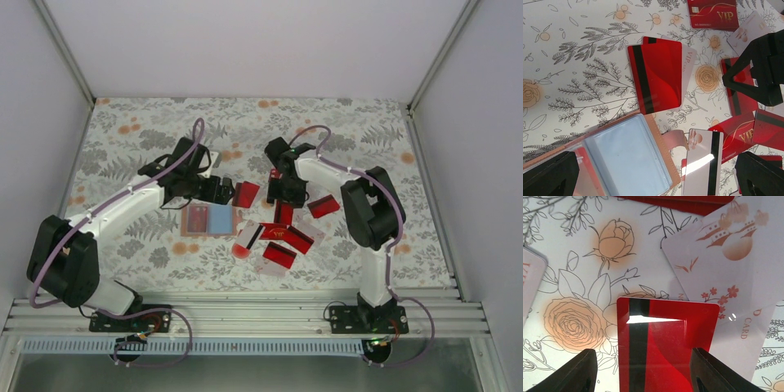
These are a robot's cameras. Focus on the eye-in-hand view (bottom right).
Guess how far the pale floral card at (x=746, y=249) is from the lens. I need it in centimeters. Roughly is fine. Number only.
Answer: 8
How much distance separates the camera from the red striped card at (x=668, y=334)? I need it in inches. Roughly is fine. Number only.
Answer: 4
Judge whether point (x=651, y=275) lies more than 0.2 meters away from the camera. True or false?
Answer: false
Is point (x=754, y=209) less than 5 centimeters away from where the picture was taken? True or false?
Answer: false
